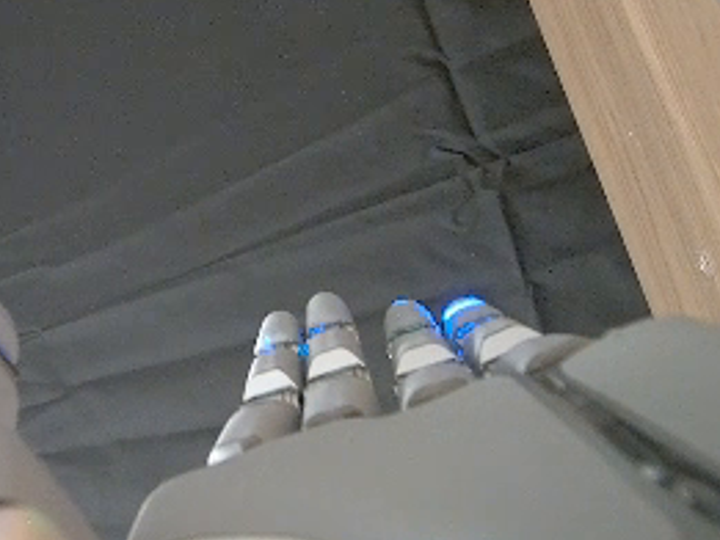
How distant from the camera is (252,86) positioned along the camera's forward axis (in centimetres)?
77.9

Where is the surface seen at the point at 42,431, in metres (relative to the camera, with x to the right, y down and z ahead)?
(-0.437, 0.210, 0.770)

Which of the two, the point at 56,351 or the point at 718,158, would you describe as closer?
the point at 718,158

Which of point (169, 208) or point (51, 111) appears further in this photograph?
point (51, 111)

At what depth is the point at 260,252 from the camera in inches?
29.28

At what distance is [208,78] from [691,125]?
1.865 feet

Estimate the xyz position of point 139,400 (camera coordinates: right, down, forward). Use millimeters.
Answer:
(-283, 158, 750)

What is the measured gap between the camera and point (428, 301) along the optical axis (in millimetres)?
687

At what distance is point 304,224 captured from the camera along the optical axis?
735mm

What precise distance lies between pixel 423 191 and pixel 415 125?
0.070 metres

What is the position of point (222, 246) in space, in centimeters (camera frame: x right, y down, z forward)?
(-17.5, -2.7, 75.8)

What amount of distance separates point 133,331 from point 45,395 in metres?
0.166

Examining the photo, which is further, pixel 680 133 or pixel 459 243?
pixel 459 243

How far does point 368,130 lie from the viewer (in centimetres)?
73.1

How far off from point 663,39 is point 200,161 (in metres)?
0.531

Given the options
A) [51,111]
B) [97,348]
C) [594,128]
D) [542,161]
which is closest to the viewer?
[594,128]

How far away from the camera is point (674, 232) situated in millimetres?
470

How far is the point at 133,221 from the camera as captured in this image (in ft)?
2.609

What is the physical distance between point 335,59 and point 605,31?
348mm

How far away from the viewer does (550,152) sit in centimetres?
67.6

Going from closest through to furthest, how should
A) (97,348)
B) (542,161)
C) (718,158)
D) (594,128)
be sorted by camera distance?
(718,158) → (594,128) → (542,161) → (97,348)

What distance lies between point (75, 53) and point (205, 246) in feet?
1.283

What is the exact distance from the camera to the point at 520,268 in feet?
2.196
